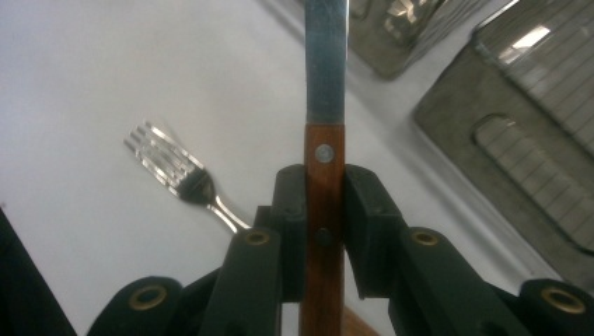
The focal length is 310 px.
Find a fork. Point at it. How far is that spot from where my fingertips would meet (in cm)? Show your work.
Where the fingertips would meet: at (320, 185), depth ~ 11.2 cm
Fork: at (175, 168), depth ~ 19.6 cm
Ahead = object depth - fingertip depth = 19.6 - 11.2 = 8.4 cm
Right of the fingertips ~ -8.6 cm
Down from the fingertips ~ -0.6 cm
Total distance = sqrt(ahead**2 + right**2 + down**2) = sqrt(8.4**2 + (-8.6)**2 + (-0.6)**2) = 12.0 cm
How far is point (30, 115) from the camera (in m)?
0.205
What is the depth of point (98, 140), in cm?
20.1
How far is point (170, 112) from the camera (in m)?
0.208
